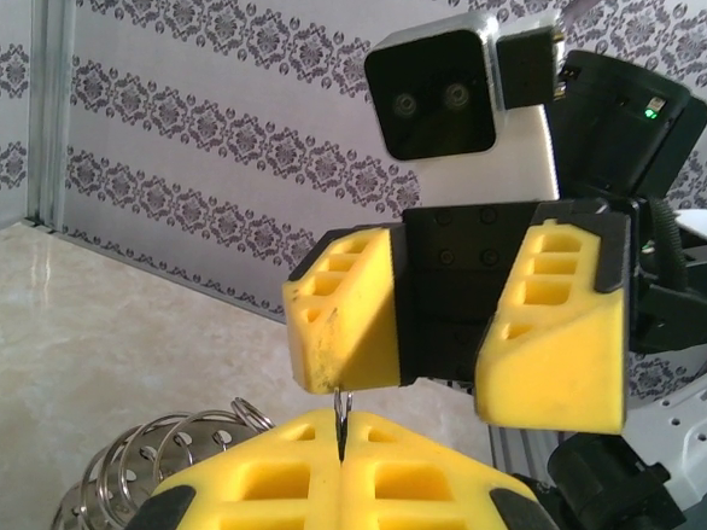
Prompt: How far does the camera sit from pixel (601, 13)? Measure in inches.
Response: ~21.2in

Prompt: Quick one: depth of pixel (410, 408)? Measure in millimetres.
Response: ~577mm

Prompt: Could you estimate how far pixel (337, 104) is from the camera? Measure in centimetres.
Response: ~62.2cm

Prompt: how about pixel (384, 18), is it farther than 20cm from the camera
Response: yes

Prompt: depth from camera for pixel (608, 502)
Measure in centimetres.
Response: ~35.6cm

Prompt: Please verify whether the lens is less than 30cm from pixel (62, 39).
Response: no

